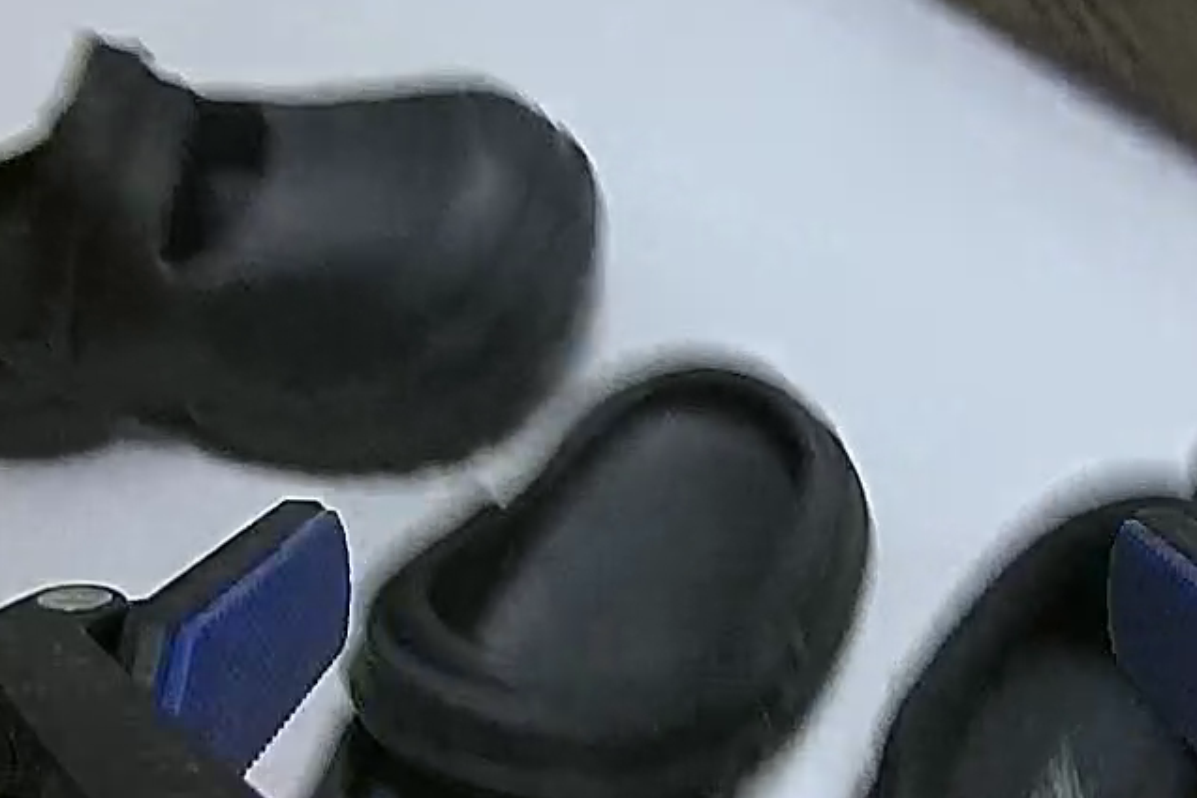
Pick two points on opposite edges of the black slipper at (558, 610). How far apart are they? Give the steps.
True span ≈ 9.4 cm
Endpoints: (435, 541), (783, 737)
Span in pixels = √((783 − 435)² + (737 − 541)²) = 399 px
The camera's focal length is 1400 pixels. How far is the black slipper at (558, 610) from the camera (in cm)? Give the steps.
Depth = focal length × true span / span in pixels = 1400 × 9.4 / 399 = 33.0 cm
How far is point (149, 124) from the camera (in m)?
0.38
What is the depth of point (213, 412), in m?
0.41
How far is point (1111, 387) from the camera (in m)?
0.43
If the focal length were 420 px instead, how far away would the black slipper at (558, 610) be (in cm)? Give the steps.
Depth = focal length × true span / span in pixels = 420 × 9.4 / 399 = 9.9 cm
